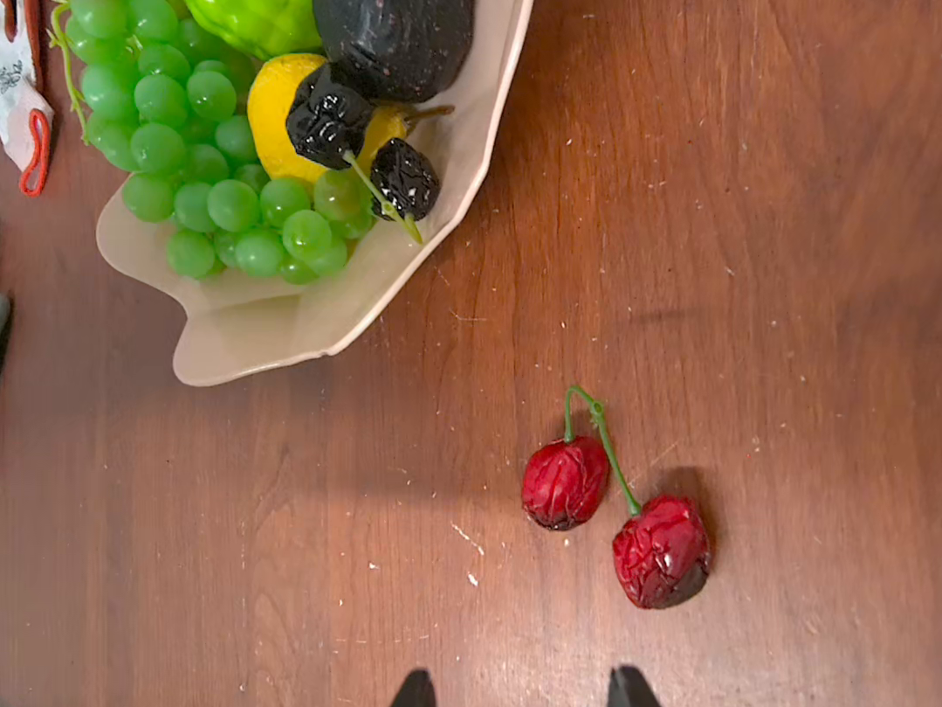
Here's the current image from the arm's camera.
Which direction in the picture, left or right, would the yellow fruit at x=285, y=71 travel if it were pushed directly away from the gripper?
Left
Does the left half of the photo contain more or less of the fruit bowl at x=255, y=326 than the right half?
More
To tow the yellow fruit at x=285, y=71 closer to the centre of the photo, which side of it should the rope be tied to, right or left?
Right
